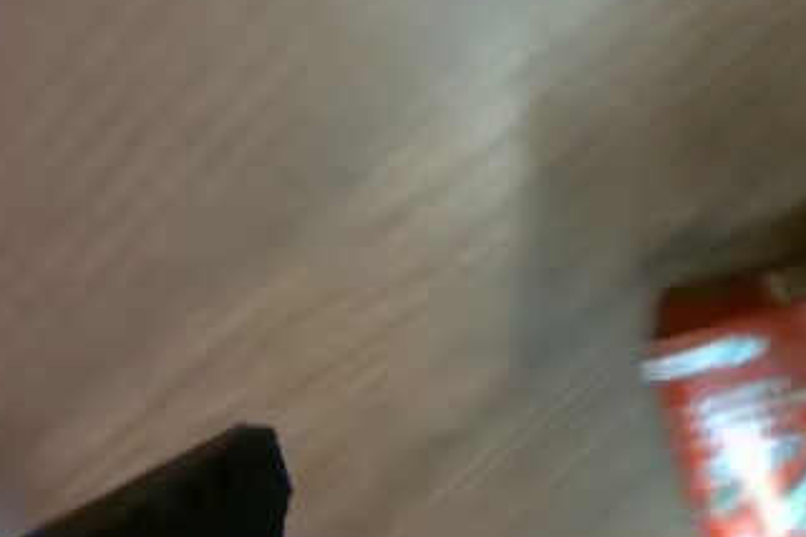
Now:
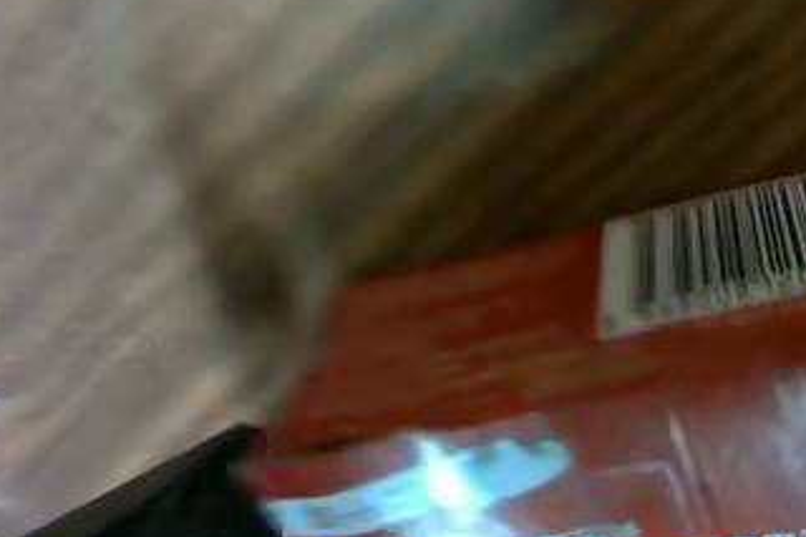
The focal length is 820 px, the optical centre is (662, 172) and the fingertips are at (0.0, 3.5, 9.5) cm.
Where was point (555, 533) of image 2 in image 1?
[759, 380]
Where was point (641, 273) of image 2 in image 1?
[782, 283]
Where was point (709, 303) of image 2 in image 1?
out of view
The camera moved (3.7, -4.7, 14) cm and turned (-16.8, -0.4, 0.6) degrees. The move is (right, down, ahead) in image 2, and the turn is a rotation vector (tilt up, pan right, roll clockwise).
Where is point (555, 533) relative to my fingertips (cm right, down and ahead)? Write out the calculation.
In image 1: (759, 380)
Lens distortion: small
Corrected for the turn = (759, 380) rotated by (16.8, 0.4, -0.6) degrees = (763, 134)
Parallax in y = 134 - 533 = -399 px
Pixels from centre = 134 - 172 = -38 px
Depth = (focal length × move down - pixels from centre × move ahead) / parallax = (820 × (-4.7) - (-38) × 14) / (-399) = (-3854 - (-532)) / (-399) = -3322 / (-399) = 8.3 cm
Right of the camera = (x - centre x) × depth / focal length = (555 - 662) × 8.3 / 820 = -1.1 cm
Down from the camera = (y - centre y) × depth / focal length = (533 - 172) × 8.3 / 820 = 3.7 cm
Offset = (right, down, depth) - fingertips = (-1.1, 3.7, 8.3) - (0.0, 3.5, 9.5) = (-1.1, 0.2, -1.2) cm
Would closing now pinch that exact spot? yes
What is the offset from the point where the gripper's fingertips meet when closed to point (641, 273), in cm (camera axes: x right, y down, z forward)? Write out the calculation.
In image 1: (782, 283)
Lens distortion: small
Corrected for the turn = (782, 283) rotated by (16.8, 0.4, -0.6) degrees = (788, 39)
Parallax in y = 39 - 273 = -234 px
Pixels from centre = 39 - 172 = -133 px
Depth = (focal length × move down - pixels from centre × move ahead) / parallax = (820 × (-4.7) - (-133) × 14) / (-234) = (-3854 - (-1862)) / (-234) = -1992 / (-234) = 8.5 cm
Right of the camera = (x - centre x) × depth / focal length = (641 - 662) × 8.5 / 820 = -0.2 cm
Down from the camera = (y - centre y) × depth / focal length = (273 - 172) × 8.5 / 820 = 1.0 cm
Offset = (right, down, depth) - fingertips = (-0.2, 1.0, 8.5) - (0.0, 3.5, 9.5) = (-0.2, -2.5, -1.0) cm
Would closing now pinch that exact spot? no
